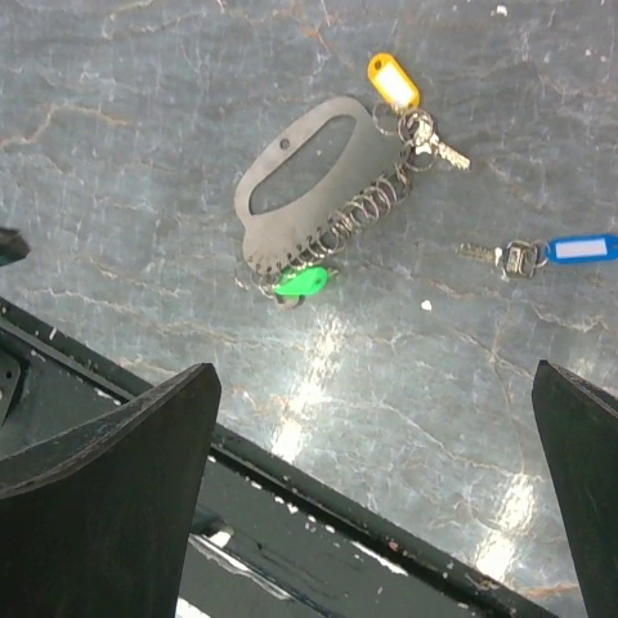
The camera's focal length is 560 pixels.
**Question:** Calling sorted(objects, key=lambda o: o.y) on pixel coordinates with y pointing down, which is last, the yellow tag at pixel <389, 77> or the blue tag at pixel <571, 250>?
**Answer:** the blue tag

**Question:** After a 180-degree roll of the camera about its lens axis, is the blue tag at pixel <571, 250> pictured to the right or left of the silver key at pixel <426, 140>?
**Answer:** left

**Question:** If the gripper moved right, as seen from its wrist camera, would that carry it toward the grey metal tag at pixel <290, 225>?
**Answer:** no

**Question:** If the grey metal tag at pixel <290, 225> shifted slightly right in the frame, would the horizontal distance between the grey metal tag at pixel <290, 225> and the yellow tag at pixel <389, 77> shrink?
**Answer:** yes

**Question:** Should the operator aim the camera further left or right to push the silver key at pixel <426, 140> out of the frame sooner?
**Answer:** left

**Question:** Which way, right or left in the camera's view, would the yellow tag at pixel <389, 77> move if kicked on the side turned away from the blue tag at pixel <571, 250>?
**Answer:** right

